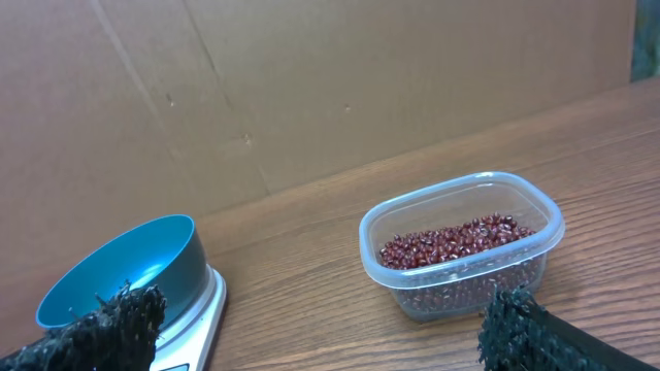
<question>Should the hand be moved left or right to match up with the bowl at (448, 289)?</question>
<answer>right</answer>
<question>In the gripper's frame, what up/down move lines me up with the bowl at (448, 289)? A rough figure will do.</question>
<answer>11 cm down</answer>
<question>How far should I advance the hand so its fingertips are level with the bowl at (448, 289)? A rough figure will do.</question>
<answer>approx. 13 cm</answer>
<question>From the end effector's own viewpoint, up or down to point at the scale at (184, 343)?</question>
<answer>down</answer>
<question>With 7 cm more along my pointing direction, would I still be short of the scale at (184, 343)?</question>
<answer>yep</answer>
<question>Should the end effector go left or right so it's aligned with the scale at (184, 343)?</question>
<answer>left</answer>
